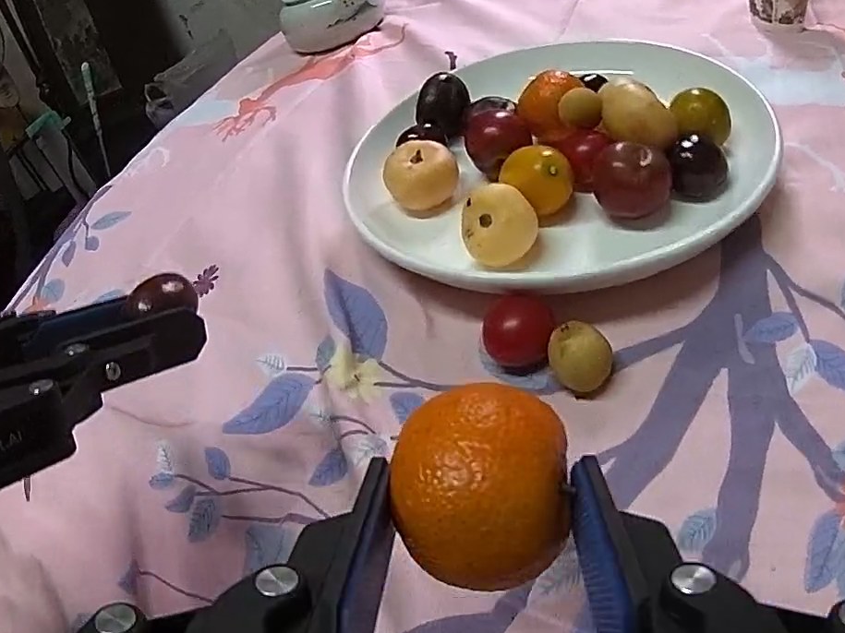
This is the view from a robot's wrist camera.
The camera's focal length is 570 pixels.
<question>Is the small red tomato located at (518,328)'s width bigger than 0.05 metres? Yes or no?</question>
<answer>no</answer>
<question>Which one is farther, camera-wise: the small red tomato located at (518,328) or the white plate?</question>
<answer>the white plate</answer>
